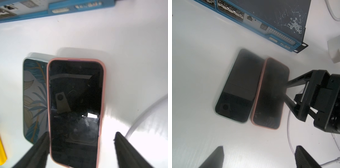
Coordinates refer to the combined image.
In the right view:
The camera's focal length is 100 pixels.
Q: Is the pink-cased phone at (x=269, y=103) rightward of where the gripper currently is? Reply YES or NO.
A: YES
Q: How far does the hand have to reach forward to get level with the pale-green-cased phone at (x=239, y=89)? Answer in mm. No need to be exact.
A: 135 mm
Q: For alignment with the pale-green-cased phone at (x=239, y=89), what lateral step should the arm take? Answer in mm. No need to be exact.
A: 41 mm left
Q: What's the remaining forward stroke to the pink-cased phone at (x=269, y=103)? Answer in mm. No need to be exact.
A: 137 mm
